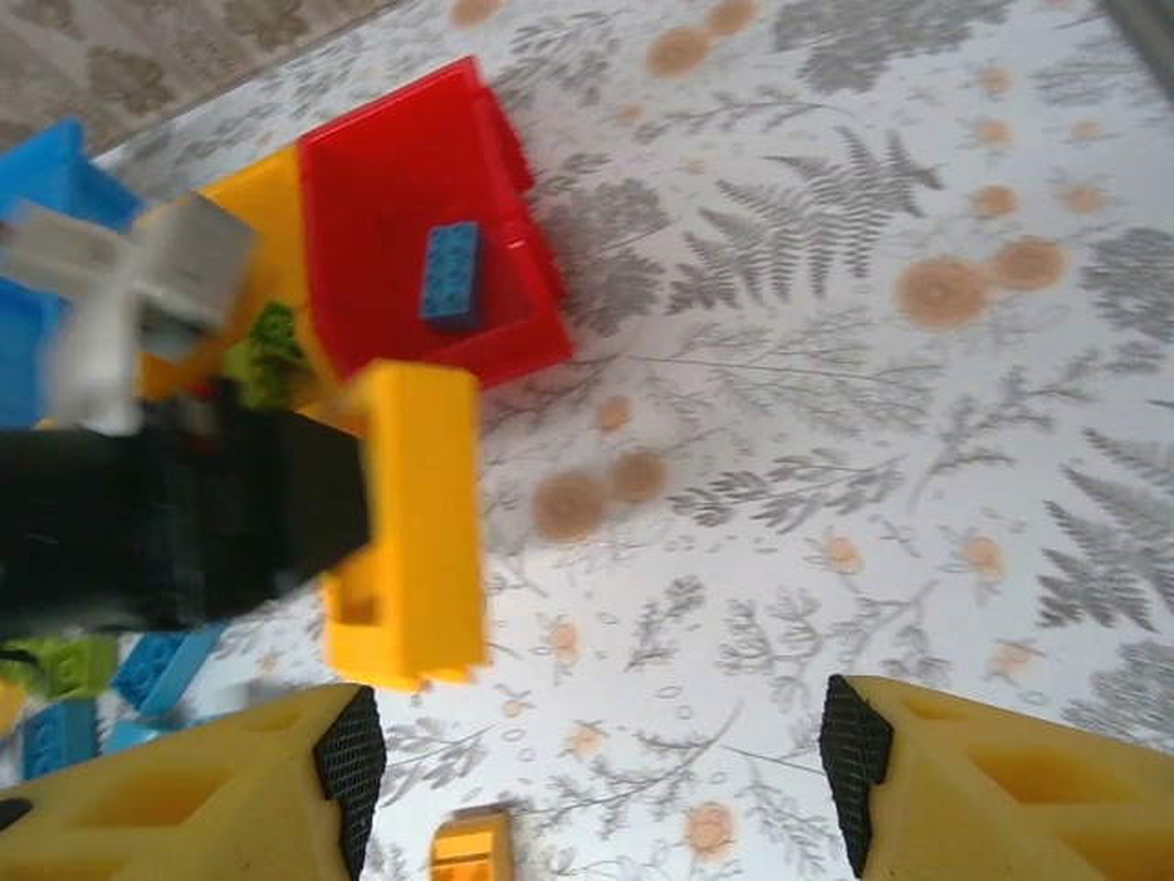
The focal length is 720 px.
> What does the small blue brick near column 450, row 301 measure lengthwise?
(A) 12.3 cm (B) 6.6 cm
(B)
> Guess how far the blue bin near column 46, row 169 is from the lens.
(A) 46.4 cm (B) 14.6 cm (C) 8.2 cm (D) 26.0 cm
(A)
